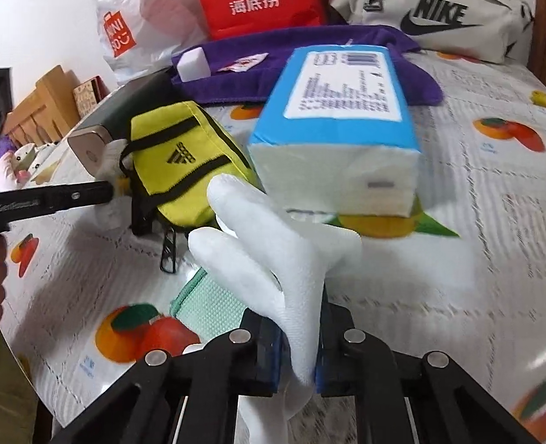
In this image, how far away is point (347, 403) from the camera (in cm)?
9.9

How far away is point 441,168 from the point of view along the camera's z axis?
170 mm

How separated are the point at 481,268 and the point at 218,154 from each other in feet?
0.603

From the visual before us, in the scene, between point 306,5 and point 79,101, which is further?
point 79,101

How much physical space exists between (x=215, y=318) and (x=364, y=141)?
0.386 ft

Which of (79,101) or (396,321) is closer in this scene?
(396,321)

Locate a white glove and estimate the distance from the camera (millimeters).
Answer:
(277, 249), 93 millimeters

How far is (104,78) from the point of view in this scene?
2.335ft

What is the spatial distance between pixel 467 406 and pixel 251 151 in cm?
14.1

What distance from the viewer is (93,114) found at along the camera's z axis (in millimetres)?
240

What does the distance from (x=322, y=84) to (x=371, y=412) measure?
172 mm

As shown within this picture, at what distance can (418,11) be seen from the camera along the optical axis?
10.97 inches

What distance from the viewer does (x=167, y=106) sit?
7.49 inches

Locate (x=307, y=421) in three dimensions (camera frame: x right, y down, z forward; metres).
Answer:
(0.013, 0.091, 0.099)

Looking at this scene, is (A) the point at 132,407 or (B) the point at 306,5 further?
(B) the point at 306,5

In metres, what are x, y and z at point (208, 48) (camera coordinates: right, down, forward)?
(-0.126, -0.318, 0.418)

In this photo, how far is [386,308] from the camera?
121 mm

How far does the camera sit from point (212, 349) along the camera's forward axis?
74 millimetres
